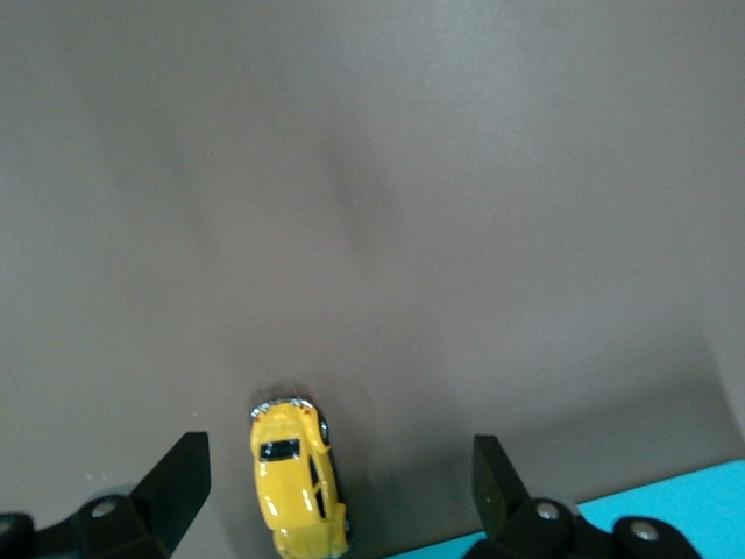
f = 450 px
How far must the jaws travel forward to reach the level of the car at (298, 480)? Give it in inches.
The car at (298, 480) is 3.8 in ahead.
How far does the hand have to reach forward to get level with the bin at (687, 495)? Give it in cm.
9.8 cm along the approach axis.
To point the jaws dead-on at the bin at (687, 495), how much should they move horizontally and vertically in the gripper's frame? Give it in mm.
The sideways and vertical offset from the gripper's axis to the bin at (687, 495) is 203 mm to the right and 83 mm down.
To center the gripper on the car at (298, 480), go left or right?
Left, judging by the image.
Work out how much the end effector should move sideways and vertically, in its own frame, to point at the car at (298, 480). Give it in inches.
Aligning the claw with the car at (298, 480) in gripper coordinates takes 1.3 in to the left and 2.8 in down.
